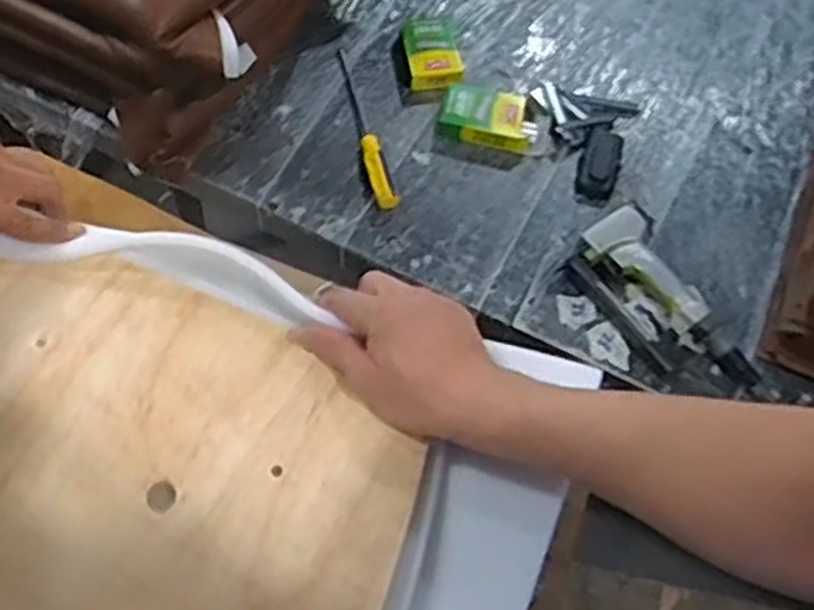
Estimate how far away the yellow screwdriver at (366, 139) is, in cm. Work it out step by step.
Opposite edges: (336, 50), (390, 212)
Actual size across the line of sight ≈ 24.1 cm
Size in the image = √((390 − 336)² + (212 − 50)²) = 171 px
Focal length ≈ 870 px
Depth = focal length × actual size / size in the image = 870 × 24.1 / 171 = 122.6 cm
